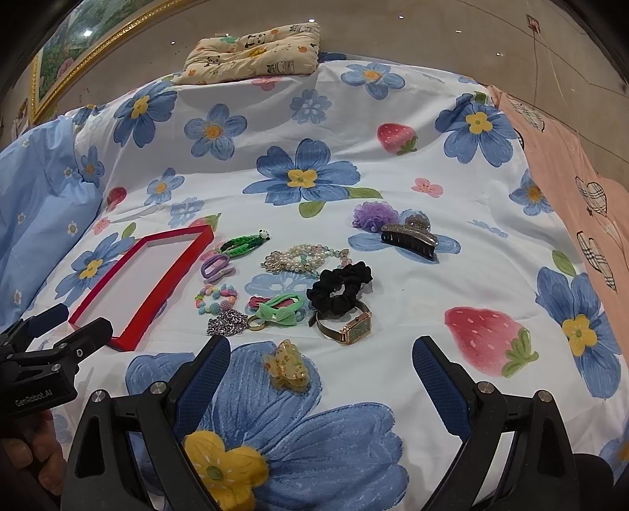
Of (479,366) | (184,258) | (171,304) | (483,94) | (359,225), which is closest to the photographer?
(479,366)

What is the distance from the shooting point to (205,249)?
0.410m

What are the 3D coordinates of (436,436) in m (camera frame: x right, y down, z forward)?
(0.092, 0.131, 0.142)

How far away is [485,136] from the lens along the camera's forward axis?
45.8 cm

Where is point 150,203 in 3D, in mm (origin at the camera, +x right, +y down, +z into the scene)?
(-494, -196, 563)

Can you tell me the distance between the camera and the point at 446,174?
1.718 feet

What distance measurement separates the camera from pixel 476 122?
0.467 meters

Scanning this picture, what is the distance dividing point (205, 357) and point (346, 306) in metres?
0.184

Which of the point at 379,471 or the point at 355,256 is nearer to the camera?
the point at 379,471

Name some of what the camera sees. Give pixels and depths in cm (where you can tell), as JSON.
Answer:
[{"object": "green bow tie", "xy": [281, 311]}, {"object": "pink quilt", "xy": [582, 177]}, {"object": "panda pillow", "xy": [252, 51]}, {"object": "shallow red tray", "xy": [173, 271], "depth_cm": 32.3}, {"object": "gold watch", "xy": [346, 326], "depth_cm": 22.8}, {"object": "bead bracelet", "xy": [214, 301]}]

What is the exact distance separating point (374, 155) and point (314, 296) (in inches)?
18.91

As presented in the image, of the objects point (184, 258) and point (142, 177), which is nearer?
point (184, 258)

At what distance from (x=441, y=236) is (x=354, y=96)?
1.505 ft

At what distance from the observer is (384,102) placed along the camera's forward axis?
0.534 meters

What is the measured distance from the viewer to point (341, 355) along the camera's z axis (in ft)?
0.702

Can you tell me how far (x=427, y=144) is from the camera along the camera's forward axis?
552 mm

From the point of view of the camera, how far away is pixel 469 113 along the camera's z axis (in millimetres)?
477

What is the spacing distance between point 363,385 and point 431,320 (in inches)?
4.16
